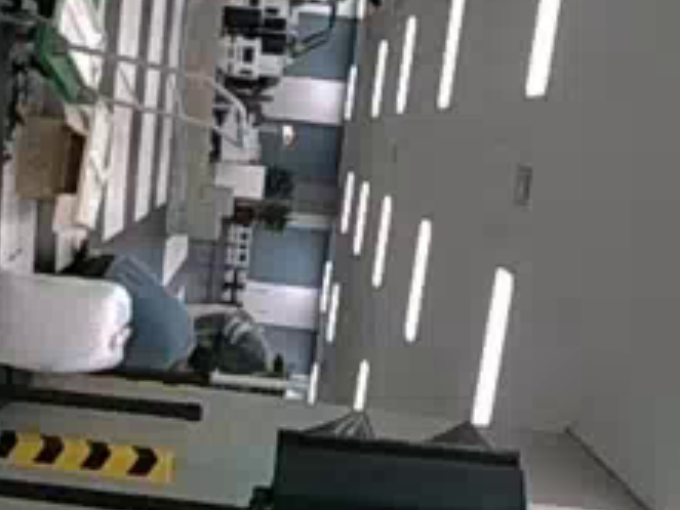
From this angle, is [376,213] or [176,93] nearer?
[176,93]

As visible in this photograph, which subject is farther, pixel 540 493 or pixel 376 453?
pixel 540 493

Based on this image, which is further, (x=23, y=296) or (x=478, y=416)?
(x=478, y=416)

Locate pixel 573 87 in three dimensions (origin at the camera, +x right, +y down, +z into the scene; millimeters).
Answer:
(1335, -978, 4025)

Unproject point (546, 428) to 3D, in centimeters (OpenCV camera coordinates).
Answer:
(110.7, 94.8, 388.1)

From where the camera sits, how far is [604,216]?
138.49 inches

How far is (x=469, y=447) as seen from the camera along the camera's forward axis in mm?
2189

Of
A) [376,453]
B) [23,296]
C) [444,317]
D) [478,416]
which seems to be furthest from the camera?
[444,317]

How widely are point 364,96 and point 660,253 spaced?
9.763 meters

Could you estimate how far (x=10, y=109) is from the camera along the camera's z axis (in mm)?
2477

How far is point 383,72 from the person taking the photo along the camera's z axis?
10.884 metres

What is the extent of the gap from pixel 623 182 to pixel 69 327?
262.2 cm

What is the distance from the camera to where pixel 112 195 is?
174.83 inches

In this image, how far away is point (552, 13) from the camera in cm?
439.5

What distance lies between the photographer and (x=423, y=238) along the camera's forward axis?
7.213 meters

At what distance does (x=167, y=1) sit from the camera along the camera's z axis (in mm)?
5444

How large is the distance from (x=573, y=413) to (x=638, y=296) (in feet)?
2.538

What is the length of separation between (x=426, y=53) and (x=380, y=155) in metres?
2.685

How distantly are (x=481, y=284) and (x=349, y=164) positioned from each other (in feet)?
25.203

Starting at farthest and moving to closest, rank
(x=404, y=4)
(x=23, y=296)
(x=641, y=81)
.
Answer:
(x=404, y=4), (x=641, y=81), (x=23, y=296)

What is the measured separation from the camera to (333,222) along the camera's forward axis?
13.183 metres

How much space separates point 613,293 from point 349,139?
9672 mm

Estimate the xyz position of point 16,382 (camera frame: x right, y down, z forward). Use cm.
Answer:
(-135.8, 54.2, 267.7)
